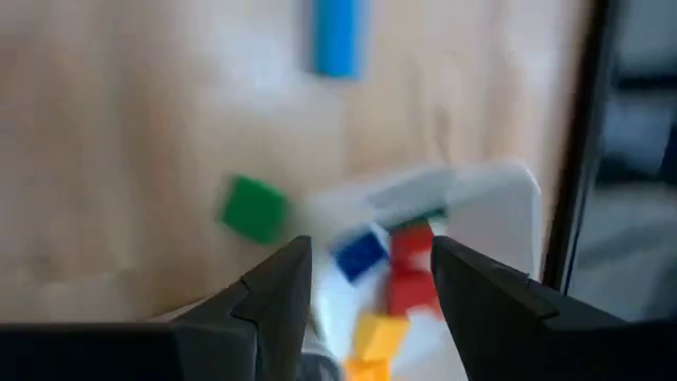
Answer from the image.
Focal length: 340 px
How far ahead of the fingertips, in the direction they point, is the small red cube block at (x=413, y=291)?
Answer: Approx. 4.6 inches.
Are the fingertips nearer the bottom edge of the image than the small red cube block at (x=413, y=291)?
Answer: Nope.
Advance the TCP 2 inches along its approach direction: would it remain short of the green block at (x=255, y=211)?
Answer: Yep.
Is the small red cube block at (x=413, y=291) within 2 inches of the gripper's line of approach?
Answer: Nope.
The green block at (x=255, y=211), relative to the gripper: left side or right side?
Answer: That's left.
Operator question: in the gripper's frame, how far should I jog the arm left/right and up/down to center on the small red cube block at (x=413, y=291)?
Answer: The gripper should go 1.6 inches right and 4.0 inches down.
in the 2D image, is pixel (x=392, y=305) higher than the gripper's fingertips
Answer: Nope.
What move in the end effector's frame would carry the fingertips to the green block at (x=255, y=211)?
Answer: In the end effector's frame, the offset from the fingertips to the green block at (x=255, y=211) is 2.6 inches left, 1.2 inches down and 3.9 inches forward.
